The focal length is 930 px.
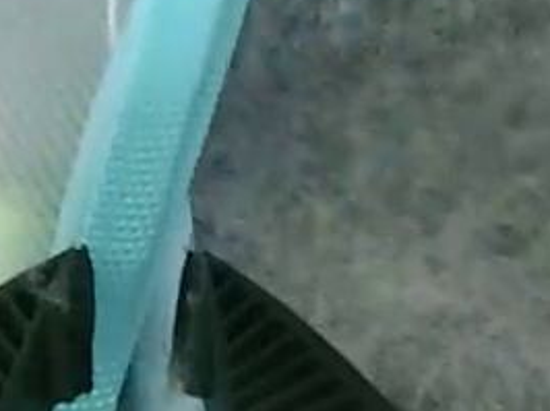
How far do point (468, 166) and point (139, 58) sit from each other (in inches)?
2.16

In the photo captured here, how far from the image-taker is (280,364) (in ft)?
0.36

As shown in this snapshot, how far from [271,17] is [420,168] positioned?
33 millimetres

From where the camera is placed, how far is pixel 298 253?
148mm

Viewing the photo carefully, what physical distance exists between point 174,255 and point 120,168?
1.6 centimetres

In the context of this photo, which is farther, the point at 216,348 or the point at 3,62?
the point at 3,62

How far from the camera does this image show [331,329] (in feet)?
0.50

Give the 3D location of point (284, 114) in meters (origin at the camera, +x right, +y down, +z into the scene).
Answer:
(0.001, -0.014, 0.142)

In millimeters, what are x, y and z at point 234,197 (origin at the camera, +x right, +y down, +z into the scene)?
(-6, -1, 145)

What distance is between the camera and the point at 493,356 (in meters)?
0.16

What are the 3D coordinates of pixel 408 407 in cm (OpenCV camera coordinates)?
(2.1, 3.2, 15.7)

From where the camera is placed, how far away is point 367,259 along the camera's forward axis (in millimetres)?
150

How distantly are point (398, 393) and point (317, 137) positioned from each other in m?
0.04

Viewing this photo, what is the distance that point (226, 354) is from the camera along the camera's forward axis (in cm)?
11.1

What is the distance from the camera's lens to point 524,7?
0.14m

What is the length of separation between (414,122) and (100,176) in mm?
49

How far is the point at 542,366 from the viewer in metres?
0.16

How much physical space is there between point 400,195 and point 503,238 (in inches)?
0.70

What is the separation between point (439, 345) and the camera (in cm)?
15.5
